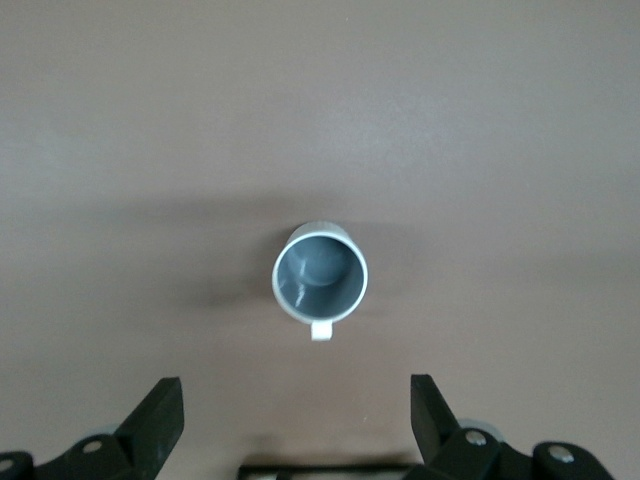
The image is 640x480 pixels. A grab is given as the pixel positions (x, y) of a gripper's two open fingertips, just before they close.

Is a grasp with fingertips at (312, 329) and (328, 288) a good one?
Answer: No

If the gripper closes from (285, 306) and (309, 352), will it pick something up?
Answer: No

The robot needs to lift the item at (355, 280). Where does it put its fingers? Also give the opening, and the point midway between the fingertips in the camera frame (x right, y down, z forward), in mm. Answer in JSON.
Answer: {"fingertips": [[271, 294], [367, 292]], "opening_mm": 90, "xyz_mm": [-3, 49, 363]}

